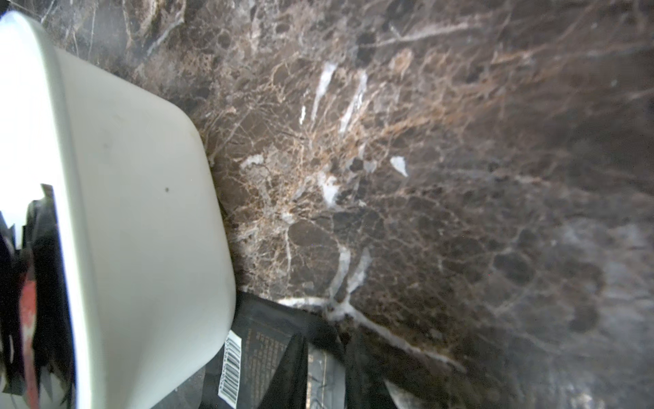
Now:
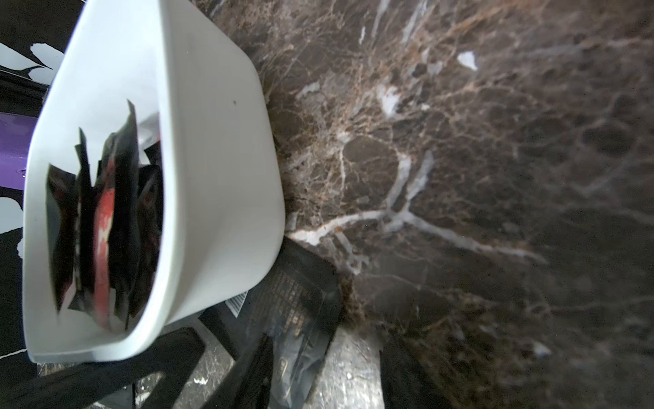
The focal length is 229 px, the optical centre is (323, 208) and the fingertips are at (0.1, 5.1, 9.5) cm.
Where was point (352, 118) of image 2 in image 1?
[295, 200]
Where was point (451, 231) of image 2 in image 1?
[387, 329]
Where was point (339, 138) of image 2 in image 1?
[284, 218]
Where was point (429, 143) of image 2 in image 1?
[366, 241]
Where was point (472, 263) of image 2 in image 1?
[404, 361]
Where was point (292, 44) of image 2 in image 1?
[234, 107]
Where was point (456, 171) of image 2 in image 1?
[390, 272]
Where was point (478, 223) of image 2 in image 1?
[409, 326]
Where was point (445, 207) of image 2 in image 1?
[381, 305]
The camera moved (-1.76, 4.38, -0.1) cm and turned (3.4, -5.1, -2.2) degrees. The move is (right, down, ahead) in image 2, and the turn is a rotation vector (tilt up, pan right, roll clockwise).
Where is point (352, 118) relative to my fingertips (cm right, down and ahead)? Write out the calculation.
Same point in image 1: (295, 200)
Lens distortion: small
Corrected for the turn = (295, 200) rotated by (-3.4, 5.1, 2.2) degrees = (316, 213)
Shift in y = 213 - 118 = 95 px
Pixels from centre = 213 - 208 = 5 px
Depth = (focal length * move down - pixels from centre * move ahead) / shift = (229 * 4.38 - 5 * (-0.1)) / 95 = (1003.02 - (-0.5)) / 95 = 1003.52 / 95 = 10.6 cm
Right of the camera ~ 1.3 cm
Down from the camera ~ -3.8 cm
From the fingertips = (right, down, depth) - fingertips = (1.3, -3.8, 10.6) - (0.1, 5.1, 9.5) = (1.2, -8.9, 1.1) cm
Would the fingertips close on that exact spot? no
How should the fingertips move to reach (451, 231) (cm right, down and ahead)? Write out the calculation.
Same point in image 1: (387, 329)
Lens distortion: small
Corrected for the turn = (387, 329) rotated by (-3.4, 5.1, 2.2) degrees = (407, 354)
Shift in y = 354 - 231 = 123 px
Pixels from centre = 354 - 208 = 146 px
Depth = (focal length * move down - pixels from centre * move ahead) / shift = (229 * 4.38 - 146 * (-0.1)) / 123 = (1003.02 - (-14.6)) / 123 = 1017.62 / 123 = 8.3 cm
Right of the camera = (x - centre x) * depth / focal length = (451 - 323) * 8.3 / 229 = 4.6 cm
Down from the camera = (y - centre y) * depth / focal length = (231 - 208) * 8.3 / 229 = 0.8 cm
From the fingertips = (right, down, depth) - fingertips = (4.6, 0.8, 8.3) - (0.1, 5.1, 9.5) = (4.5, -4.3, -1.2) cm
Would the fingertips close on that exact spot? no
